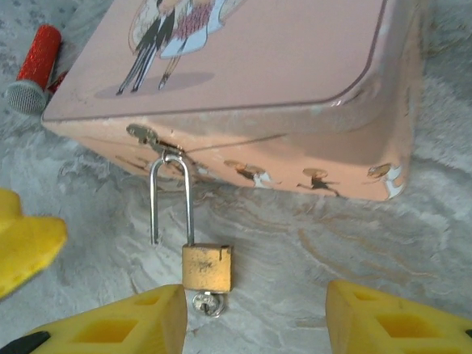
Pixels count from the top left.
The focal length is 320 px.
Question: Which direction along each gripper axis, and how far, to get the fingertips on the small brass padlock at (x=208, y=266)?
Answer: 2.7 centimetres left, 5.1 centimetres down, 7.3 centimetres forward

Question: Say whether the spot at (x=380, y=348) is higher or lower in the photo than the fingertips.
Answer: Lower

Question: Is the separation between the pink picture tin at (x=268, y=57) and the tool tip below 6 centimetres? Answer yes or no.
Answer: No

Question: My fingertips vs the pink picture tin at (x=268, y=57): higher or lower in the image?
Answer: Lower

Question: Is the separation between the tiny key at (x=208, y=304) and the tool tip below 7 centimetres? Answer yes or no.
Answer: No

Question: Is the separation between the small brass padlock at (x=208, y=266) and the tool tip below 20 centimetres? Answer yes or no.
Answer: Yes

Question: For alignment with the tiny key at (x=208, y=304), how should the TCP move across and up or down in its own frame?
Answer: 2.8 centimetres left, 7.9 centimetres down

